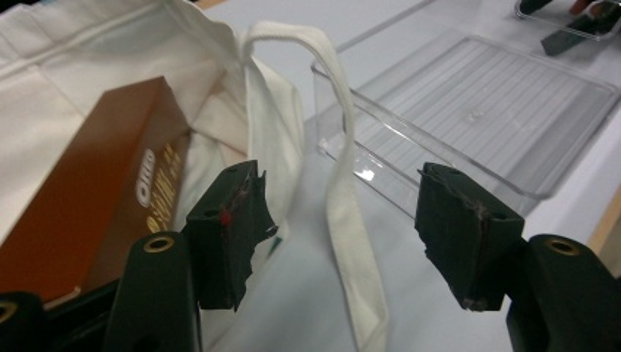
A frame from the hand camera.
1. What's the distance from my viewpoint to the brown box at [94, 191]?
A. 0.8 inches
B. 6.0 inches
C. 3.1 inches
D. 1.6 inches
B.
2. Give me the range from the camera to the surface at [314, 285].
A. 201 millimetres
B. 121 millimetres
A.
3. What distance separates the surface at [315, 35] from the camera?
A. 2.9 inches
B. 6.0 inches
B.
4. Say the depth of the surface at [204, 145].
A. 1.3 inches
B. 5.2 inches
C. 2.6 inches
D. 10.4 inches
D.
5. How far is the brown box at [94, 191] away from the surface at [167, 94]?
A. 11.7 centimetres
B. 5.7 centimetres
A.
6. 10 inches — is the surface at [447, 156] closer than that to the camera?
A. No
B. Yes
B.
